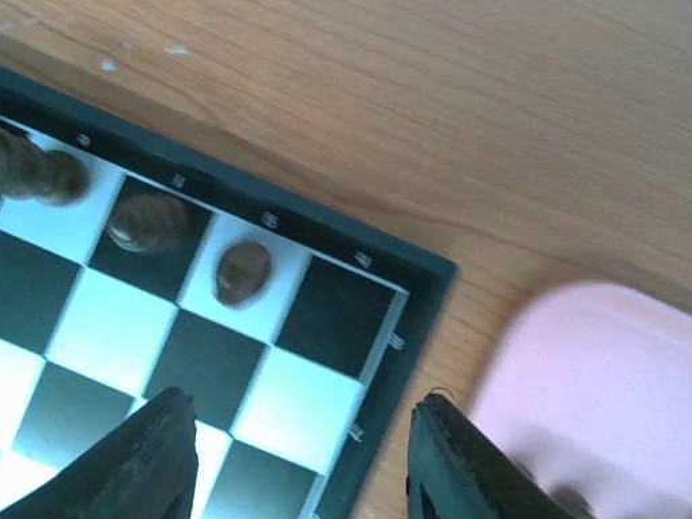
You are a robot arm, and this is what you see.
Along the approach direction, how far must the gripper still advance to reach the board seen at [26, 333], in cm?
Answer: 6.0 centimetres
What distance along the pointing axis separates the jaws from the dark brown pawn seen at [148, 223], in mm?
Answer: 42 millimetres
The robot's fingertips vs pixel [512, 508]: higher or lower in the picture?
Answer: higher
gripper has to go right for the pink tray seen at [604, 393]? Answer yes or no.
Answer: yes
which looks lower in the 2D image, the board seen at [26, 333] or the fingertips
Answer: the fingertips
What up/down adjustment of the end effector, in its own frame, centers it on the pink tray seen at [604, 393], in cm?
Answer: down: 5.8 centimetres
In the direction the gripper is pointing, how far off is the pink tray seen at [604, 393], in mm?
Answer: 71 millimetres
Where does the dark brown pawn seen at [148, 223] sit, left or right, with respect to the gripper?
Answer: left
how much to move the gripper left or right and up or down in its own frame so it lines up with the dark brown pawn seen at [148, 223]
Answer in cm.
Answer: left: 3.9 centimetres, up: 2.0 centimetres
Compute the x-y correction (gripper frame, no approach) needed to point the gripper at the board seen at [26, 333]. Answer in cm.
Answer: left: 8.8 centimetres, down: 2.6 centimetres
